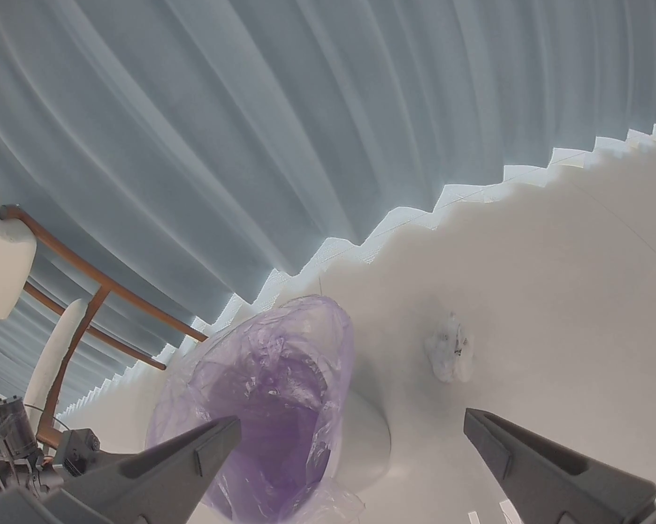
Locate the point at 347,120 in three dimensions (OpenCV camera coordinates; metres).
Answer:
(0.038, -0.332, 0.537)

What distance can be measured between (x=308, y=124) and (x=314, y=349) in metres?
0.440

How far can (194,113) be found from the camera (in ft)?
1.457

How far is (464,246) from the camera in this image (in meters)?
0.533

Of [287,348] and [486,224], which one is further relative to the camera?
[486,224]

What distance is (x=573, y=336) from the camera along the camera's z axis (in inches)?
11.03

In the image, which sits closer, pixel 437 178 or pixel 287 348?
pixel 287 348

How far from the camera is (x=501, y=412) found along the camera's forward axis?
0.276 metres

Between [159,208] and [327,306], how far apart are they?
0.521 m

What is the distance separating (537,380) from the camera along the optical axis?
275 mm

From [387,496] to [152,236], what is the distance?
33.34 inches

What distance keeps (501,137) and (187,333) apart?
1.029m

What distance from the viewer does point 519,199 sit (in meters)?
0.537

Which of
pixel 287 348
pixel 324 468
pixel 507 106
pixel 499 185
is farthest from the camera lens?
pixel 499 185

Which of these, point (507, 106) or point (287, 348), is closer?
point (287, 348)

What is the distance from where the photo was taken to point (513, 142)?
0.521m

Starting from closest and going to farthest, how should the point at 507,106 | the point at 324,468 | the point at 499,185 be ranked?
the point at 324,468
the point at 507,106
the point at 499,185

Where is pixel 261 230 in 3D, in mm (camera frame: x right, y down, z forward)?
(-166, -80, 605)

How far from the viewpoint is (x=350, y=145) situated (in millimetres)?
565

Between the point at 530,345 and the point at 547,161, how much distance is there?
56.8 centimetres

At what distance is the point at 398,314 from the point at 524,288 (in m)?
0.273

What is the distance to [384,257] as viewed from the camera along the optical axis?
25.30 inches

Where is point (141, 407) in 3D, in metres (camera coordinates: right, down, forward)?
(-0.796, 0.560, 0.761)
